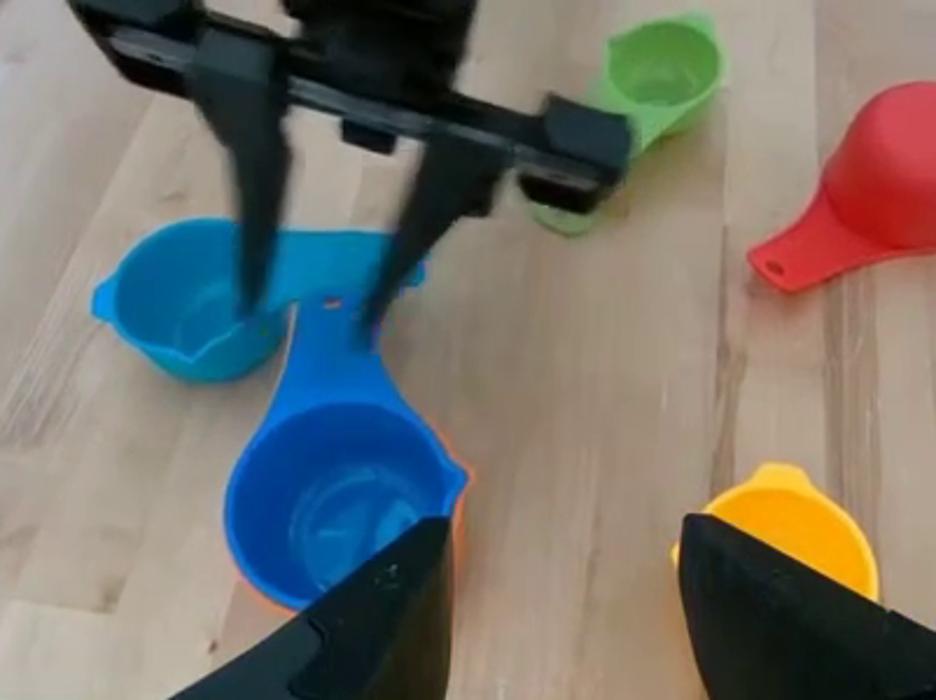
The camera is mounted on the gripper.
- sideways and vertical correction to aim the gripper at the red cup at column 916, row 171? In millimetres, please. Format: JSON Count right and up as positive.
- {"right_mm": 176, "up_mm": 49}
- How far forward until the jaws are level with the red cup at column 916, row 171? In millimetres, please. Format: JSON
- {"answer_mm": 260}
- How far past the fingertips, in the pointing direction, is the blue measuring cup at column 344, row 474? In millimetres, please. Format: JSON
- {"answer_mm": 179}
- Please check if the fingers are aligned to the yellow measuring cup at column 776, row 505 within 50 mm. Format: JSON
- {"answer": false}
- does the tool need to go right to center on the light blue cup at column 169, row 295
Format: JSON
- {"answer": false}
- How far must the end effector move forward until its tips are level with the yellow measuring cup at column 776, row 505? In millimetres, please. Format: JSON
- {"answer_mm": 160}
